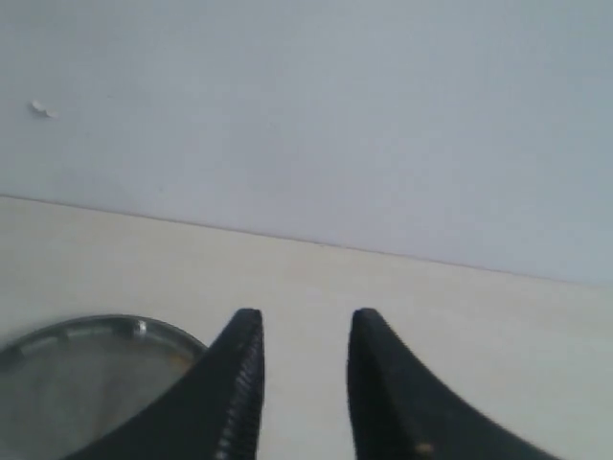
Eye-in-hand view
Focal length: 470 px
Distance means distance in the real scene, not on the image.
The estimated distance from the point at (393, 249) to the point at (316, 424) is 7 inches.
Between the point at (372, 64) and the point at (32, 361), the object deeper in the scene is the point at (32, 361).
Measured from the camera, the point at (316, 424) is 14 inches away.
